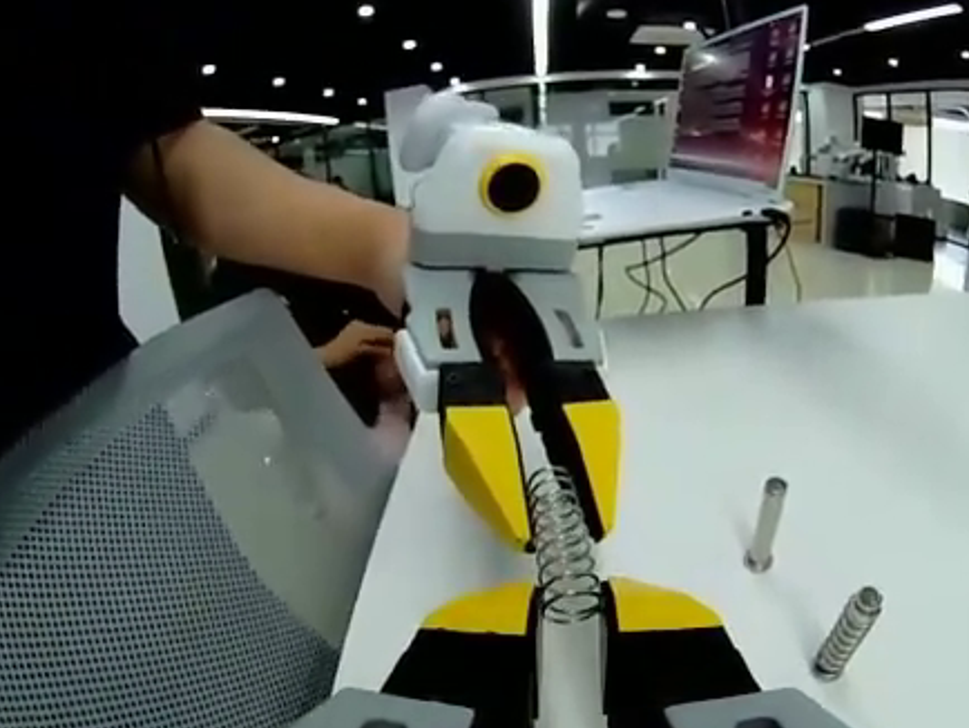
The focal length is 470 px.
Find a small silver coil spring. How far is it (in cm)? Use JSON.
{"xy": [568, 577], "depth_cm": 11.8}
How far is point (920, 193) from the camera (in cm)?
365.6
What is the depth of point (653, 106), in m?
4.881
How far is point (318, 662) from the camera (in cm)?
20.2
